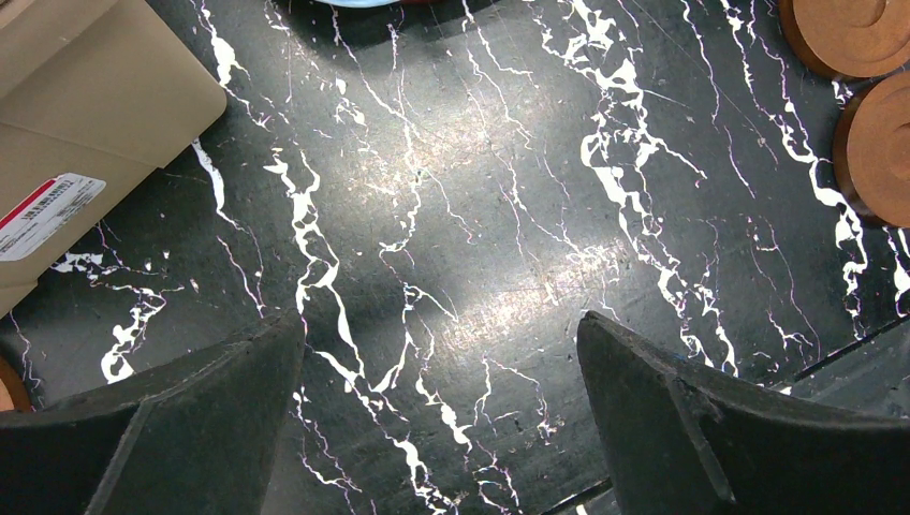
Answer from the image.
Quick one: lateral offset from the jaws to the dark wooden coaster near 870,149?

Right: 0.297 meters

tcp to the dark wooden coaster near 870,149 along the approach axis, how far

Around 0.182 meters

